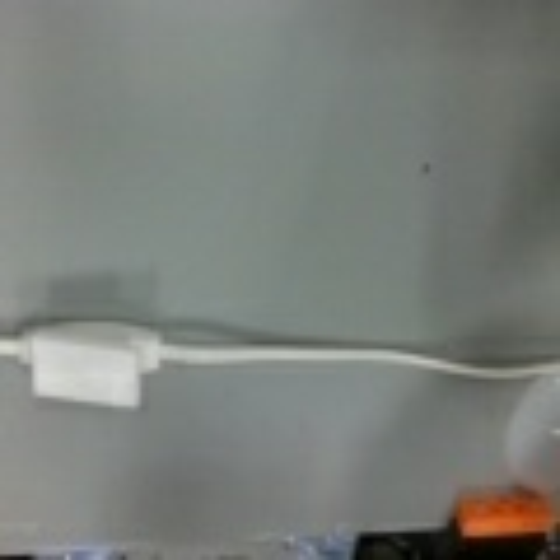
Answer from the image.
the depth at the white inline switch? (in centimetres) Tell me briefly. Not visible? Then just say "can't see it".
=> 30.0 centimeters from the camera.
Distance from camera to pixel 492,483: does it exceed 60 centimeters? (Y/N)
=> N.
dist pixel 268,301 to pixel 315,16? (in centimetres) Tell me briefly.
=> About 12.4 centimeters, straight-line.
